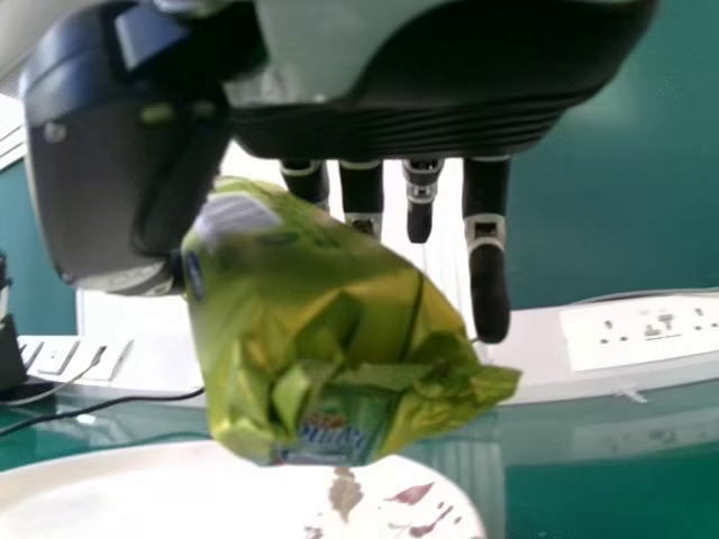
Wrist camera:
does point (x=703, y=344) exceed 270 mm in distance from the camera
Answer yes or no. Yes
Distance from camera: which is greater, point (x=609, y=322) or point (x=442, y=456)? point (x=609, y=322)
depth of point (x=649, y=442)
Use millimetres. A rough figure will do. 270
